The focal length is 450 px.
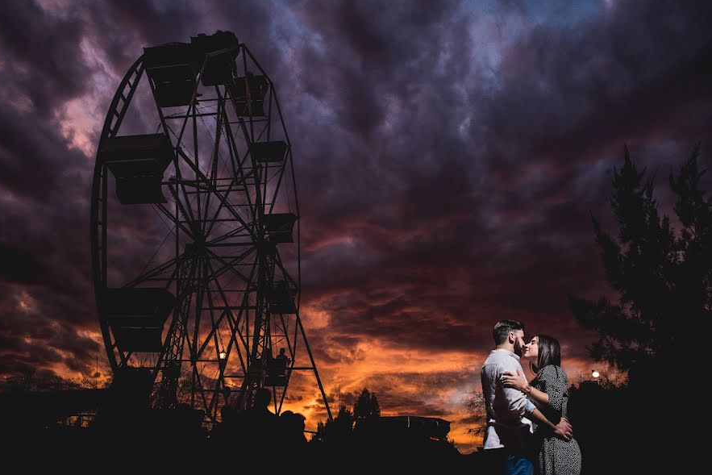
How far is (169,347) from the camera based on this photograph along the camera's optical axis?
1663 centimetres

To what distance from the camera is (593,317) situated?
2783 centimetres

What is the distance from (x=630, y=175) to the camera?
2938cm

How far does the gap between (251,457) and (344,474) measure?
359 centimetres

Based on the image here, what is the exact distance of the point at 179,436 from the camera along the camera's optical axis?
556cm

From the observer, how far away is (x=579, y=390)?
32.4ft

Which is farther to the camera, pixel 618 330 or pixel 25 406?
pixel 618 330

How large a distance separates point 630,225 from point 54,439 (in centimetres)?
3152

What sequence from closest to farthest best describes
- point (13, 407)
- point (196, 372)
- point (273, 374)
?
point (13, 407), point (196, 372), point (273, 374)

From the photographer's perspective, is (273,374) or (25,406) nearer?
(25,406)

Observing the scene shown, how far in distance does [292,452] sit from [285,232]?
1545cm

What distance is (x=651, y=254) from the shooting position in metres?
27.2

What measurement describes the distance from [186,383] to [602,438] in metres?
28.2

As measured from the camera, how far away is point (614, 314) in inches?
1075

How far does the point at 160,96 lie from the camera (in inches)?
590

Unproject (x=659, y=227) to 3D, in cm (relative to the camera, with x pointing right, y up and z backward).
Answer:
(1835, 58, -2753)

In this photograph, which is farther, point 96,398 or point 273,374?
point 273,374

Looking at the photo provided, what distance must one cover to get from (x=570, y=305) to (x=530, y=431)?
28.1 metres

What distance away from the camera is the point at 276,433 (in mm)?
5049

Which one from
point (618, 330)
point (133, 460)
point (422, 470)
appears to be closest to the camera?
point (133, 460)

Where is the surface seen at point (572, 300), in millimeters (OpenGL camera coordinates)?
(13679, -3988, -28763)

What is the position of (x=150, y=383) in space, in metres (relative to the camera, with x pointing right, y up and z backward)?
(-2.30, -1.63, -5.04)

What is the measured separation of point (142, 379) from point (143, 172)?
9492 millimetres
